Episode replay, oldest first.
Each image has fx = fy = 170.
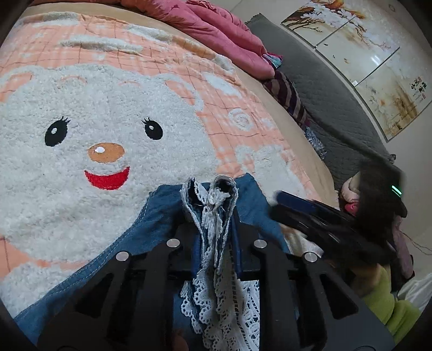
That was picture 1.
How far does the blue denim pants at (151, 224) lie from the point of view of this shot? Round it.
4 inches
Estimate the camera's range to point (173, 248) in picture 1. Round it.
3 inches
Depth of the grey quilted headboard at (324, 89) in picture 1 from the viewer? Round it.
43 inches
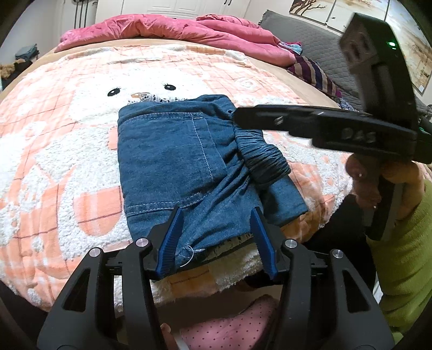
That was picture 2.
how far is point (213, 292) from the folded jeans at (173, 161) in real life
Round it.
6 inches
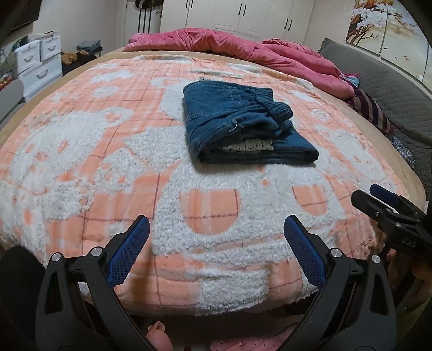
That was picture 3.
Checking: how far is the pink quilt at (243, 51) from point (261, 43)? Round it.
22 inches
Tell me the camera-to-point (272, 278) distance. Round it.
5 inches
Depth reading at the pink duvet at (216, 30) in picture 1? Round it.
26 inches
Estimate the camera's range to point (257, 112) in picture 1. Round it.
19 inches
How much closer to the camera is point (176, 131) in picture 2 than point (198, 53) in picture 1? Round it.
11 inches
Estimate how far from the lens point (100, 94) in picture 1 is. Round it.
6 inches
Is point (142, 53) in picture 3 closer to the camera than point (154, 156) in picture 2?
no
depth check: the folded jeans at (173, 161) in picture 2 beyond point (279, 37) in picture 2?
no
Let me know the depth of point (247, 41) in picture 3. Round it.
33 inches
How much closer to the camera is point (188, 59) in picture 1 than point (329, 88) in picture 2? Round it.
20 inches
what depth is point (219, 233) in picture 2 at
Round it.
5 inches
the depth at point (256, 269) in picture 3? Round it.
5 inches
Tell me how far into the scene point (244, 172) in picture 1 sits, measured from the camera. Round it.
10 inches
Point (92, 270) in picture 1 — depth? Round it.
3 inches
